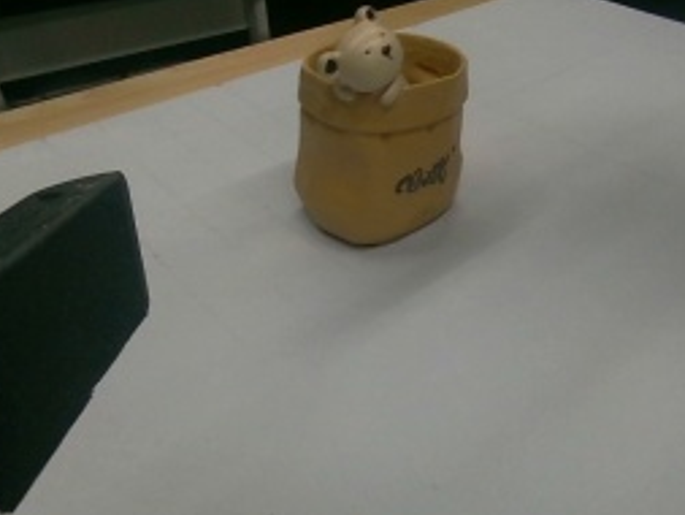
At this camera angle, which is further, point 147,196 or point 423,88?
point 147,196

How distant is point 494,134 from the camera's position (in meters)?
0.365

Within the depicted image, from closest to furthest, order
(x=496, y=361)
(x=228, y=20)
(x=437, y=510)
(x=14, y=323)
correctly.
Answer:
(x=14, y=323)
(x=437, y=510)
(x=496, y=361)
(x=228, y=20)

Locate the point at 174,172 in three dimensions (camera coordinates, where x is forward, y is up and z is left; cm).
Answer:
(34.1, 4.8, 9.3)

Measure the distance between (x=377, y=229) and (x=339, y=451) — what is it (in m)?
0.107

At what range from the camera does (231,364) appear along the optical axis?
23.1 centimetres

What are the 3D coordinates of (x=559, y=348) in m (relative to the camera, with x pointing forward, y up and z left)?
(0.229, -0.036, -0.087)

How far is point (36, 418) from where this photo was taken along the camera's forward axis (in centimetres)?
6.8

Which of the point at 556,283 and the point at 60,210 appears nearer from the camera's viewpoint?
the point at 60,210

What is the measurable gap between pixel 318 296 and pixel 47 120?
0.278 m

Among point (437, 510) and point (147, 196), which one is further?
point (147, 196)

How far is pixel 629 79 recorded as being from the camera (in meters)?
0.424

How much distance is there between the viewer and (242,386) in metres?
0.224

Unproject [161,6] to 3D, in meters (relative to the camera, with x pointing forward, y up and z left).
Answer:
(1.673, 0.702, 0.503)

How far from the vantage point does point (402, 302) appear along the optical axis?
0.253 meters

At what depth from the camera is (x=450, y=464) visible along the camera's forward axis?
0.635 ft

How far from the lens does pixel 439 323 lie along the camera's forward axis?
242mm

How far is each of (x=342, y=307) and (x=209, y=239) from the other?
8.1 cm

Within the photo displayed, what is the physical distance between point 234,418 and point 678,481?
15.0cm

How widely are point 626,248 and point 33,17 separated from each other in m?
1.643

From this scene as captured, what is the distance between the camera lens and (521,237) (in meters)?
0.284

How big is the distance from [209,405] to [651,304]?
0.609 ft

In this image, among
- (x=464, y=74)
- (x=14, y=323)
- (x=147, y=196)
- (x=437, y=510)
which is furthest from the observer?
(x=147, y=196)
